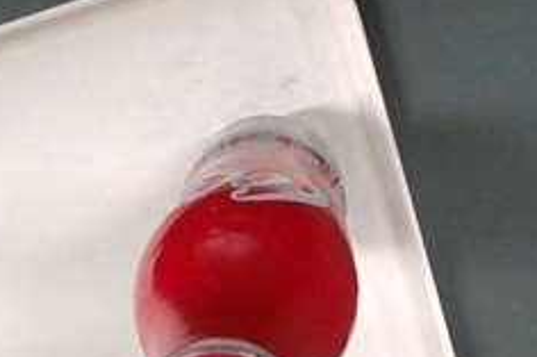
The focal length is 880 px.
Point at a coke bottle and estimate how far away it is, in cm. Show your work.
Position in the image: (244, 278)
Edges: (137, 329), (344, 344)
Apparent span = sqrt((344 - 137)^2 + (344 - 329)^2) = 208 px
Actual span ≈ 4.5 cm
Distance = focal length * actual span / apparent span = 880 * 4.5 / 208 = 19.0 cm
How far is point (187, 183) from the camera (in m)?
0.239
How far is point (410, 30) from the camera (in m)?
0.311
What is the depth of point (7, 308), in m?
0.352
